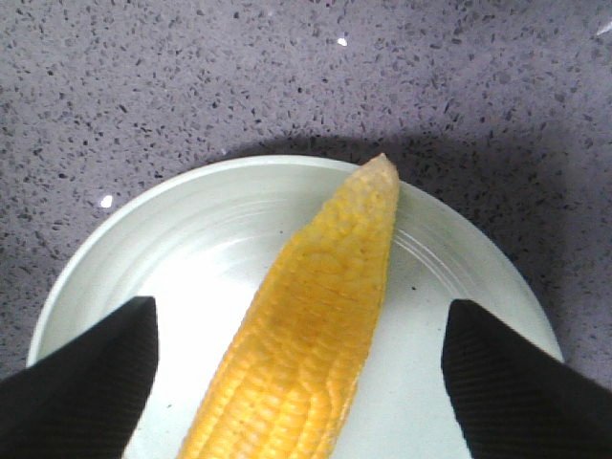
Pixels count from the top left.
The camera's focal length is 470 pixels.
The spot at pixel (x=504, y=439) sits 94 millimeters from the camera.
The spot at pixel (x=447, y=437) sits 185 millimeters from the camera.
The spot at pixel (x=360, y=67) sits 186 millimeters from the camera.
The spot at pixel (x=312, y=344) sits 141 millimeters from the camera.
The spot at pixel (x=584, y=168) sits 183 millimeters from the camera.
The spot at pixel (x=331, y=16) sits 187 millimeters from the camera.
